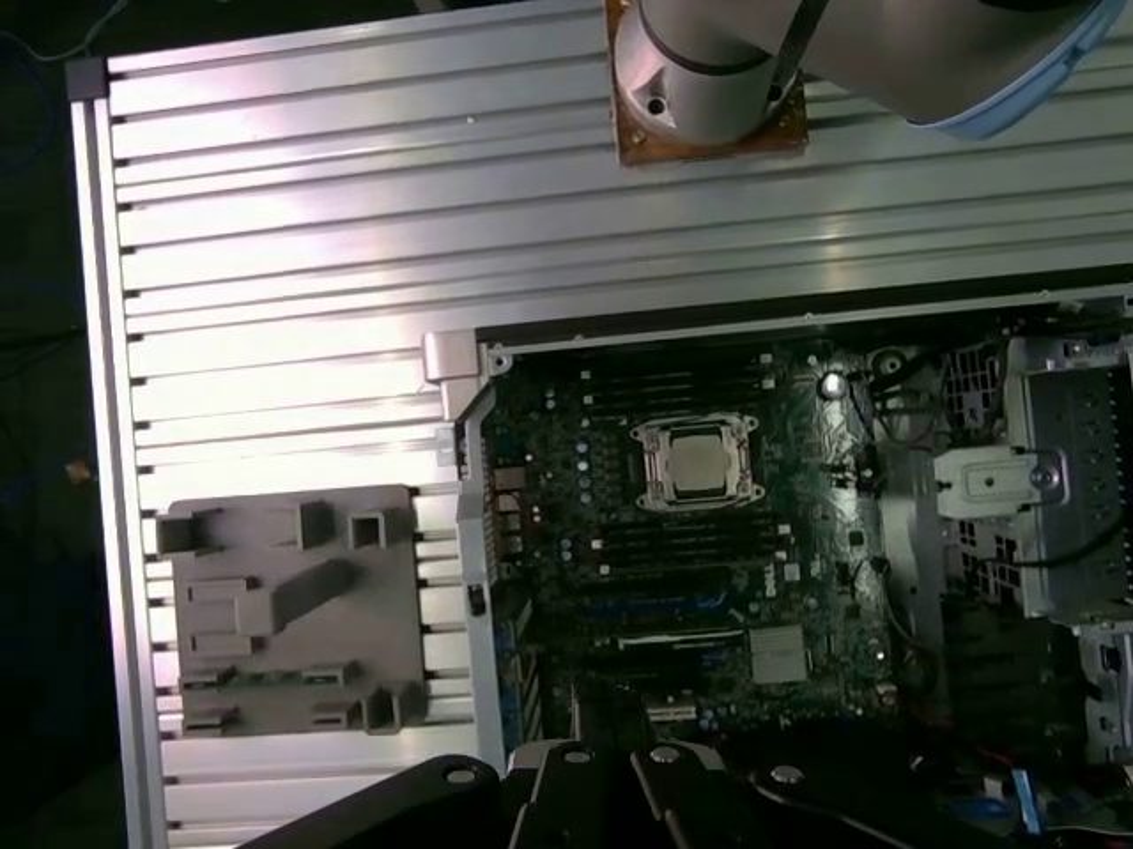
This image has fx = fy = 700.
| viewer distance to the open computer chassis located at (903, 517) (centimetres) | 55.7 |
